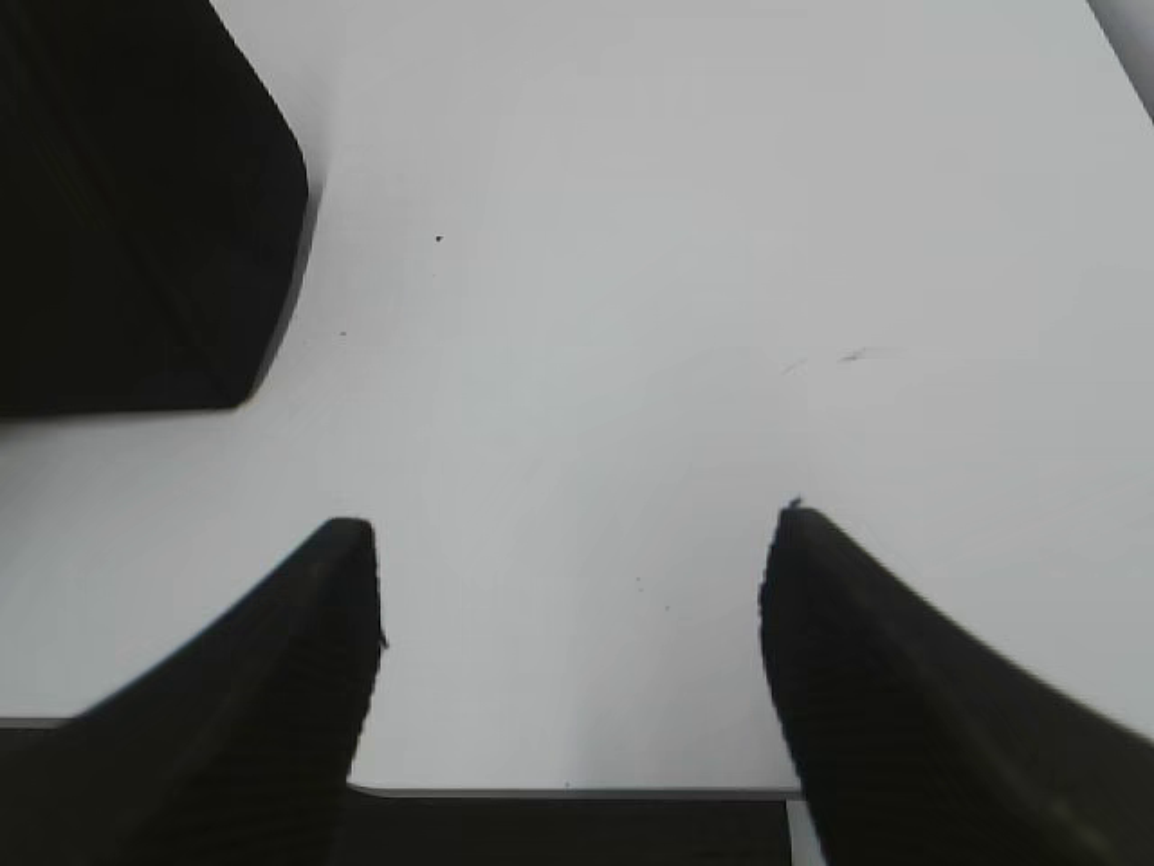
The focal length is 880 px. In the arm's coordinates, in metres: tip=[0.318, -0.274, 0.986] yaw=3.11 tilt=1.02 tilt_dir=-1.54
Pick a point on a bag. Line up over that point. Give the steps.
Bag: pixel (134, 199)
Spot straight below the gripper: (620, 818)
Error right in the image ≈ -0.172 m
Error up in the image ≈ 0.206 m
Image right, in the arm's axes = (cos(yaw), sin(yaw)) = (cos(3.11), sin(3.11)) = (-1.000, 0.032)
Image up, in the arm's axes = (-sin(yaw), cos(yaw)) = (-0.032, -1.000)
Move = error right × image right + error up × image up = -0.172 × (-1.000, 0.032) + 0.206 × (-0.032, -1.000) = (0.165, -0.212) m
Target = tip + move = (0.318, -0.274) + (0.165, -0.212) = (0.483, -0.486) m
Distance to move = √(0.165² + (-0.212)²) = 0.269 m
Lined up already (within 0.02 m)? 0.269 ≥ 0.02, so no
